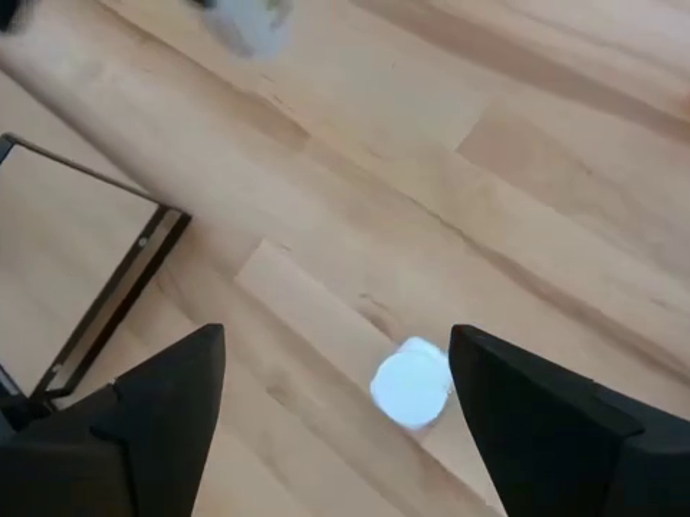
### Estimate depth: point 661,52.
13.4 in

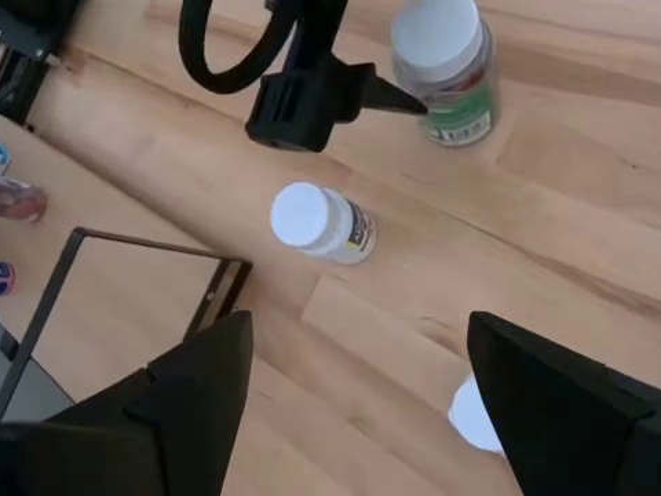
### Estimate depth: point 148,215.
16.5 in

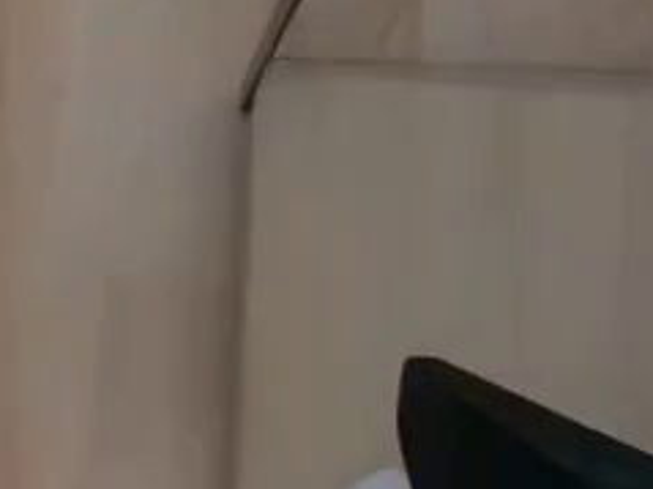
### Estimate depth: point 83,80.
13.5 in

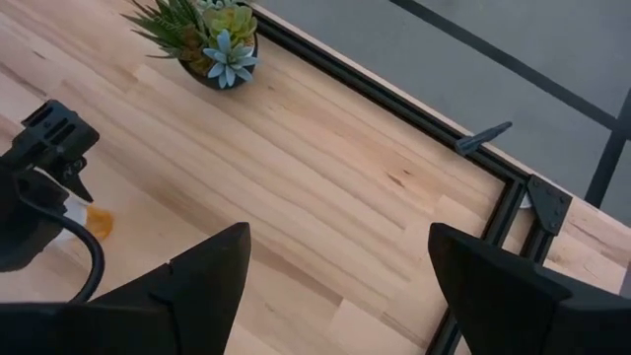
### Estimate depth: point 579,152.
55.3 in

